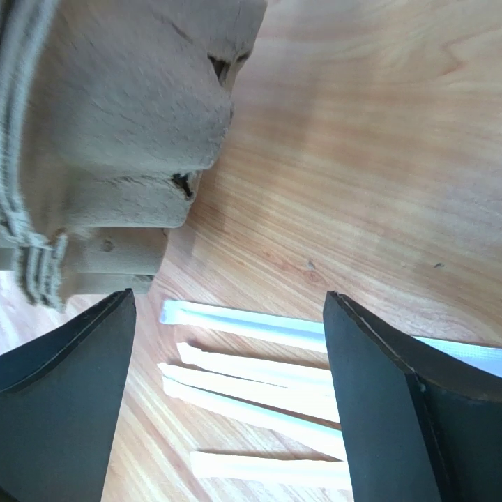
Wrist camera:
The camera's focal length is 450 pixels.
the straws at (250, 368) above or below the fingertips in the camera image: Below.
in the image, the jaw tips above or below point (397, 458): Above.
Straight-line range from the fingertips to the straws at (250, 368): 9.3 cm.
